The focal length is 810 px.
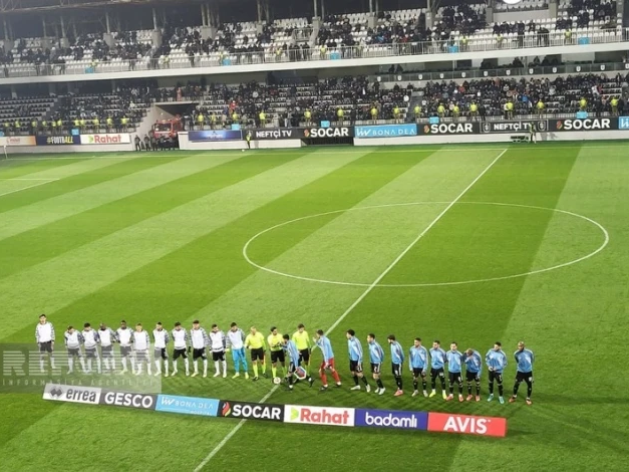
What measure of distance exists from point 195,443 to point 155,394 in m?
2.05

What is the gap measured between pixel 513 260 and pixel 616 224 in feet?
17.6

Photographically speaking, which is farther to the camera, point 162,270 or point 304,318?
point 162,270

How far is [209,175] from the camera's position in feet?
133

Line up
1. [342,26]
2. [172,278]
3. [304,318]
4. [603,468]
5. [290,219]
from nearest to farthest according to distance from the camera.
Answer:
1. [603,468]
2. [304,318]
3. [172,278]
4. [290,219]
5. [342,26]

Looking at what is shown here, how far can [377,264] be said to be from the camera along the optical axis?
2246cm

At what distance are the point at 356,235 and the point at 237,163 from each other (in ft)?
65.9

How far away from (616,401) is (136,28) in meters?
58.0

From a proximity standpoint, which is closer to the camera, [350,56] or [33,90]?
[350,56]

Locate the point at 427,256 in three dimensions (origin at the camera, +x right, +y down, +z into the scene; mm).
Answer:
(3207, 582, 22889)

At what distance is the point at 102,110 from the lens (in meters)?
59.6

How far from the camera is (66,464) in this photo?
496 inches

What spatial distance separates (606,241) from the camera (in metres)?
23.4

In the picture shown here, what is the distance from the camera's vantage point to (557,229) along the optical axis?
81.7 ft

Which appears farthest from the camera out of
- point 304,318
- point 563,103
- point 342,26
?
point 342,26

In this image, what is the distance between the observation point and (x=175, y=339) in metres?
16.2

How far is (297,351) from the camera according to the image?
15.0m

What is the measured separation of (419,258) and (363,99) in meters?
31.6

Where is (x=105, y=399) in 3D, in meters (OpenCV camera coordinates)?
(-3.77, 2.94, 14.70)

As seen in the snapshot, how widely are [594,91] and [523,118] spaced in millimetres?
5463

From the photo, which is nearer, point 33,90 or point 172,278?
point 172,278

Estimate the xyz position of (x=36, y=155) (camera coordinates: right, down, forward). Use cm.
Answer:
(-1918, -557, 5628)

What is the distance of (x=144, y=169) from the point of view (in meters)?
44.6
